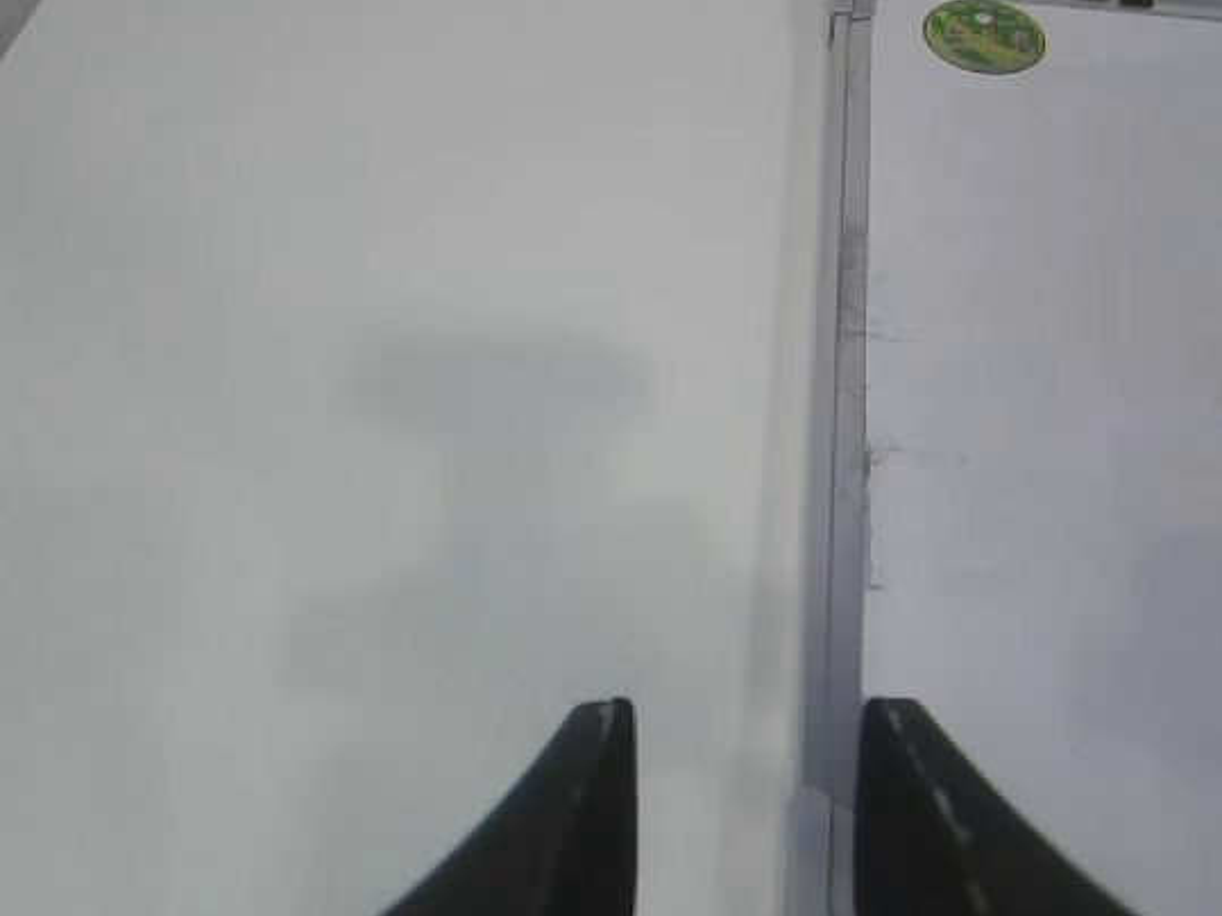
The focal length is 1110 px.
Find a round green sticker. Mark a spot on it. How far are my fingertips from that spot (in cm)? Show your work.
Where the fingertips would meet: at (747, 779), depth ≈ 12.0 cm
Round green sticker: at (980, 35), depth ≈ 46.2 cm
Forward = object depth − fingertip depth = 46.2 − 12.0 = 34.2 cm
Right of the fingertips ≈ 10.2 cm
Down from the fingertips ≈ -21.7 cm
Total distance = √(forward² + right² + down²) = √(34.2² + 10.2² + (-21.7)²) = 41.8 cm
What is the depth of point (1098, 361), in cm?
37.0
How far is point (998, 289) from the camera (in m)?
0.385
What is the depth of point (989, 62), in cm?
45.3
